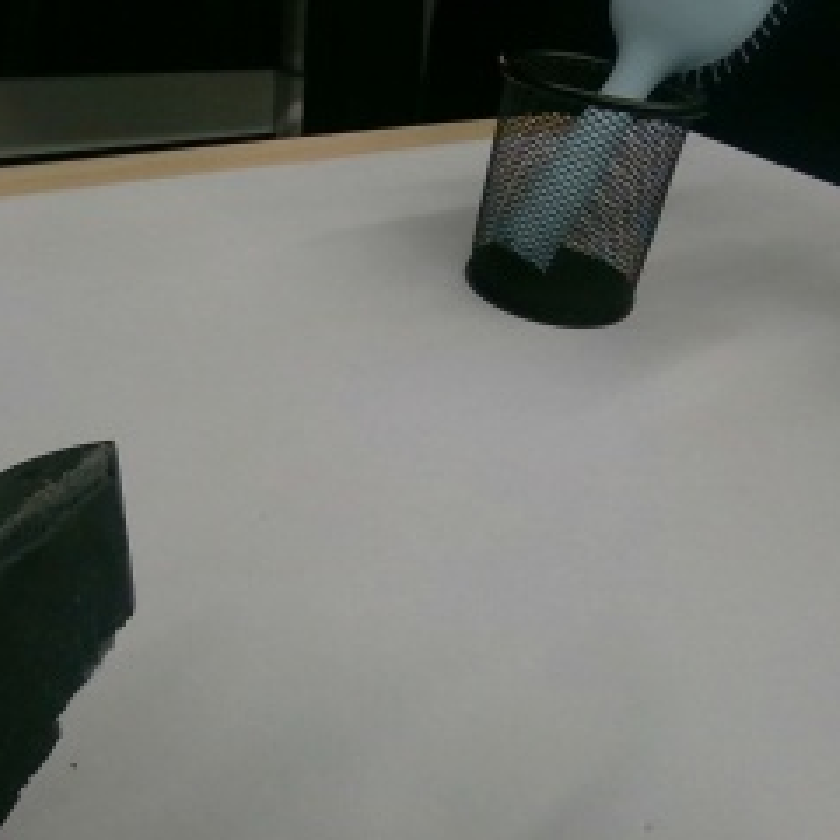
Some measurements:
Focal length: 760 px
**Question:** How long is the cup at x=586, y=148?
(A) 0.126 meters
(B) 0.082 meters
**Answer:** A

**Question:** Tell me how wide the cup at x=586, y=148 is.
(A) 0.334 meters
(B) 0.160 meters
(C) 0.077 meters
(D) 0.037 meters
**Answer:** C

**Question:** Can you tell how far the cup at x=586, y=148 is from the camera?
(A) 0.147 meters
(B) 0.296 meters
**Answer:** B

